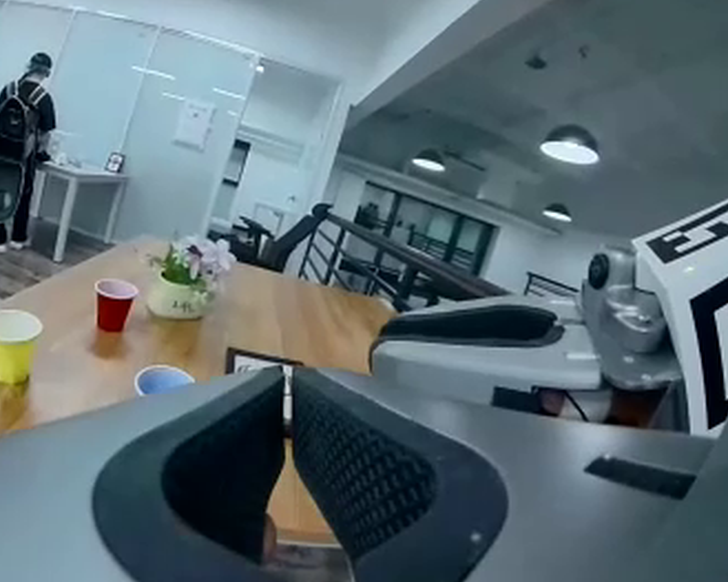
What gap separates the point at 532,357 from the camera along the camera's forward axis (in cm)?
14.3

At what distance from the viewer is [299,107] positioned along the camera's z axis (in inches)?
135.07

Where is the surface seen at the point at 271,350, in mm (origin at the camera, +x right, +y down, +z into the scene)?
(-191, 131, 699)

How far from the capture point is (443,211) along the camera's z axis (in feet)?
17.525

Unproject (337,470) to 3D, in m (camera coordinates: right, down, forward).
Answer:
(-0.006, 0.052, 0.096)

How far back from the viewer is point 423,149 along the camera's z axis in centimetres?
516.1

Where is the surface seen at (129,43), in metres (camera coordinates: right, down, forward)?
(-2.356, -2.511, 2.259)

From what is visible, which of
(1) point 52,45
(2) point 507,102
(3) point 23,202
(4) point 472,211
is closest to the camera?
(3) point 23,202

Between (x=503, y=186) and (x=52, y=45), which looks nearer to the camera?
(x=52, y=45)

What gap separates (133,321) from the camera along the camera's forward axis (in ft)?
1.836

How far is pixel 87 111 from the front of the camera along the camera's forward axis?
7.668 ft

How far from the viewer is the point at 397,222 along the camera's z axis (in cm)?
514.9

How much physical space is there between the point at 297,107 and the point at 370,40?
1.133m

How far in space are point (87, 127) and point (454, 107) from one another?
468.4 centimetres

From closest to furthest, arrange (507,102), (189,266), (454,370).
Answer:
1. (454,370)
2. (189,266)
3. (507,102)

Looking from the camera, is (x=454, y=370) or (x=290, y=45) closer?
(x=454, y=370)

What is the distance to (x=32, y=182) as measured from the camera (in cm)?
168.2

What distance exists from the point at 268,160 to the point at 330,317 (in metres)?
3.535

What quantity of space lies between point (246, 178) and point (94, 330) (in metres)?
3.960

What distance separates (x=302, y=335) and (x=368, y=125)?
4.659 m

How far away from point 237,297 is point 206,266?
26.7cm

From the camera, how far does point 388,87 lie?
2487mm
